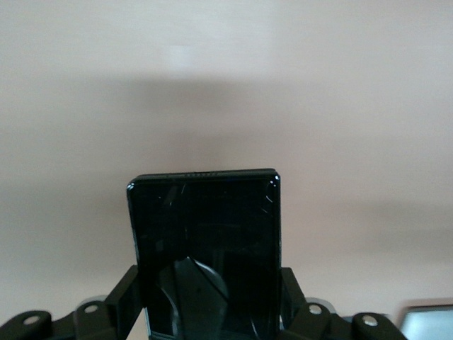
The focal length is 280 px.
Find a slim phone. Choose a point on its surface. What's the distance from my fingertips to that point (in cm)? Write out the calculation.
Where the fingertips would meet: at (211, 276), depth ~ 16.4 cm
Slim phone: at (207, 227), depth ~ 13.0 cm
Ahead = object depth - fingertip depth = 13.0 - 16.4 = -3.4 cm
Right of the fingertips ~ 0.0 cm
Down from the fingertips ~ -3.7 cm
Straight-line distance = sqrt(ahead**2 + right**2 + down**2) = sqrt((-3.4)**2 + 0.0**2 + (-3.7)**2) = 5.0 cm
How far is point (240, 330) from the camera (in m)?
0.143
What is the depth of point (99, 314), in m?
0.107
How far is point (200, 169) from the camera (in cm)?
31.3
